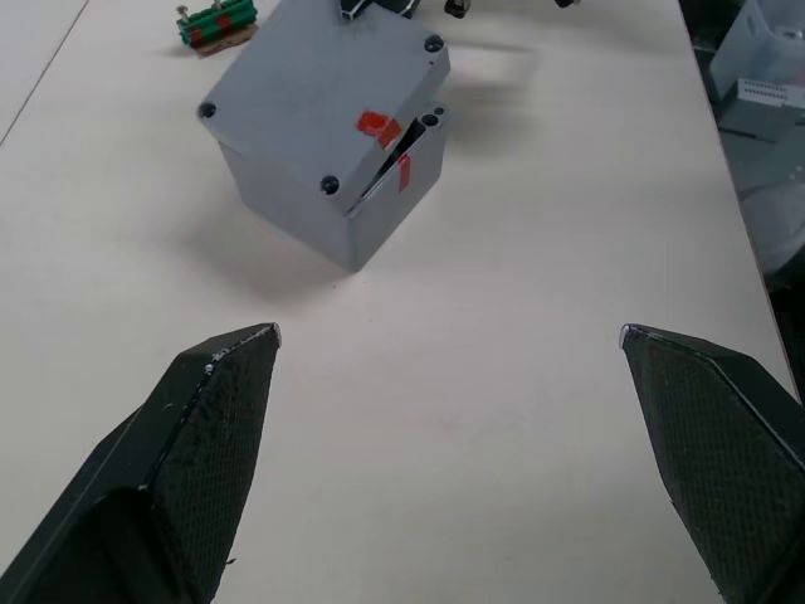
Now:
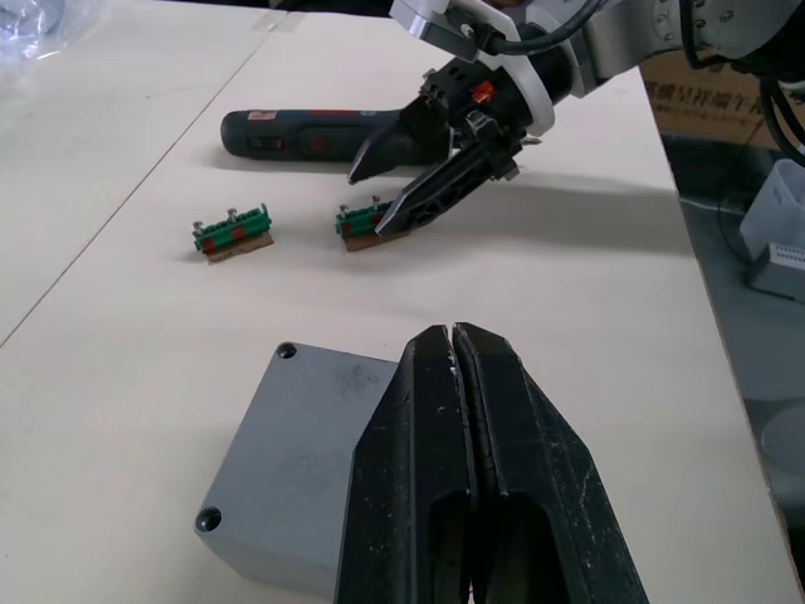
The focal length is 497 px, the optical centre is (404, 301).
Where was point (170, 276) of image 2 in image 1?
[159, 71]
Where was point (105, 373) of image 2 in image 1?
[115, 162]
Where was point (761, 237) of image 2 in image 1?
[730, 74]
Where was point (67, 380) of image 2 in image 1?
[78, 171]
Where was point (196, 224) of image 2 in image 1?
[181, 10]
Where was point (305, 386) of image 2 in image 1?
[334, 122]
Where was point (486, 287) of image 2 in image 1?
[483, 64]
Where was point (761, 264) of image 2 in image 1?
[728, 102]
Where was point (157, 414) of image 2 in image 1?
[178, 193]
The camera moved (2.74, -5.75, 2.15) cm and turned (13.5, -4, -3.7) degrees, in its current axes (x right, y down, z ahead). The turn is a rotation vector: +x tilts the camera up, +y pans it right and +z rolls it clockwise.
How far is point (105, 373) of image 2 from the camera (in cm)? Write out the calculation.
Same point in image 1: (115, 162)
Lens distortion: small
With the camera's turn undone = (115, 162) rotated by (-13.5, 4, 3.7) degrees = (175, 269)
Disparity in y = 269 − 373 = -104 px
Pixels from centre = 269 − 301 = -32 px
Depth = (focal length × move down − pixels from centre × move ahead) / disparity = (497 × (-5.75) − (-32) × 2.15) / (-104) = (-2857.75 − (-68.8)) / (-104) = -2788.95 / (-104) = 26.8 cm
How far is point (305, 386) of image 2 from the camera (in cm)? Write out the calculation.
Same point in image 1: (334, 122)
Lens distortion: small
With the camera's turn undone = (334, 122) rotated by (-13.5, 4, 3.7) degrees = (379, 244)
Disparity in y = 244 − 386 = -142 px
Pixels from centre = 244 − 301 = -57 px
Depth = (focal length × move down − pixels from centre × move ahead) / disparity = (497 × (-5.75) − (-57) × 2.15) / (-142) = (-2857.75 − (-122.55)) / (-142) = -2735.2 / (-142) = 19.3 cm
